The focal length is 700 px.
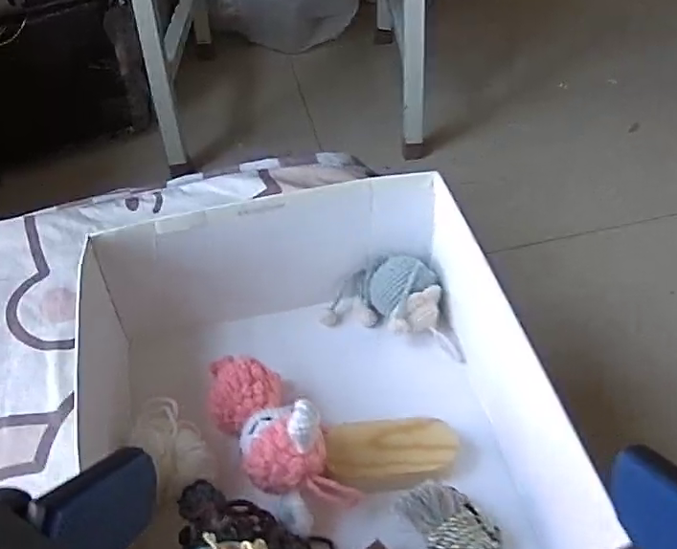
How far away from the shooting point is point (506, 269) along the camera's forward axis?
0.823 metres

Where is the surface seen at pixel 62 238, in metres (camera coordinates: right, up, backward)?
(-0.264, 0.034, -0.647)

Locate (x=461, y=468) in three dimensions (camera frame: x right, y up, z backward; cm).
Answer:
(8.1, -13.0, -46.0)

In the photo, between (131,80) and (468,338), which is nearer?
(468,338)

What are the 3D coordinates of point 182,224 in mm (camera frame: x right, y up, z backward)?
(-109, 35, -490)

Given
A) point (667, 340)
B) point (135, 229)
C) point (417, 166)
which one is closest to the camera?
point (135, 229)

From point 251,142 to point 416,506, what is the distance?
734 millimetres

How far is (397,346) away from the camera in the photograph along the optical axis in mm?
539

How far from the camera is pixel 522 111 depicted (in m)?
1.054

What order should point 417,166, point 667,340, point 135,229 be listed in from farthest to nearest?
point 417,166, point 667,340, point 135,229

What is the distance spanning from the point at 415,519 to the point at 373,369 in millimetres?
141

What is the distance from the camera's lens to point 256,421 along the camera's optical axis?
0.426 meters

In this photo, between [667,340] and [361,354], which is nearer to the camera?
[361,354]

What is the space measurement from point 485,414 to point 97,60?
0.769 meters

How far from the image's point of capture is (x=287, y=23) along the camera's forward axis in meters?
1.184

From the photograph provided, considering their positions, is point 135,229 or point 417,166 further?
point 417,166

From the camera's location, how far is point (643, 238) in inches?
33.31

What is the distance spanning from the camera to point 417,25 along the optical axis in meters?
0.844

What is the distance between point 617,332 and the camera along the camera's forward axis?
747mm

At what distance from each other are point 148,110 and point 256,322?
0.623 m

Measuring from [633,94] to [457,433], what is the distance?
33.35 inches

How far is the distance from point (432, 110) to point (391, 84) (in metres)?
0.105

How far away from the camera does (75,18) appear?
35.85 inches
